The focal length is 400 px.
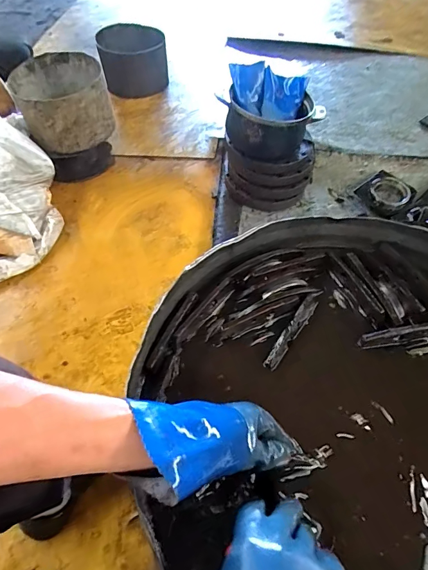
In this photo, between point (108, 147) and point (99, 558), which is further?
point (108, 147)

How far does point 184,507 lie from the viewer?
0.438 m

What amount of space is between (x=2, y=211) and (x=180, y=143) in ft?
2.104

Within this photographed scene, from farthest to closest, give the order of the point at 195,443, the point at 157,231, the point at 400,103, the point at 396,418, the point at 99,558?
1. the point at 400,103
2. the point at 157,231
3. the point at 99,558
4. the point at 396,418
5. the point at 195,443

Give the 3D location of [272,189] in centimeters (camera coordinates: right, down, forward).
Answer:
(17.1, -27.9, 115.5)

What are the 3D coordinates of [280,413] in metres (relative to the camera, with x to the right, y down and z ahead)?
(0.086, 0.166, 0.509)

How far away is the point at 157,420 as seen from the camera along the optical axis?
356 mm

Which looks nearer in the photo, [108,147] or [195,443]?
[195,443]

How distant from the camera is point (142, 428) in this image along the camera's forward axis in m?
0.344

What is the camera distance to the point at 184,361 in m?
0.549

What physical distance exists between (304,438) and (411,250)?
34.4cm

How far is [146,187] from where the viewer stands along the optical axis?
1.328 metres

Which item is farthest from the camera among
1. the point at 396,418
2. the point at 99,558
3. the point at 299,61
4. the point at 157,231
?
the point at 299,61

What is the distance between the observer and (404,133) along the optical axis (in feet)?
4.788

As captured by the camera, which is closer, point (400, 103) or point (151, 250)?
point (151, 250)

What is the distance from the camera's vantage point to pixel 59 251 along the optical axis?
1.162 meters

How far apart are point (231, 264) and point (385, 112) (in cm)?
128.1

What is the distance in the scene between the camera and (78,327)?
3.315 ft

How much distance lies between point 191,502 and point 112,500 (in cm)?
39.5

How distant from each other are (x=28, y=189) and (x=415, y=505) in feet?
3.814

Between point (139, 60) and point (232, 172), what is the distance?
712 mm

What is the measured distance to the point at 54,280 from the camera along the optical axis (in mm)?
1102

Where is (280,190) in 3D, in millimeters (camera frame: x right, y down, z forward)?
(194, -276, 1159)
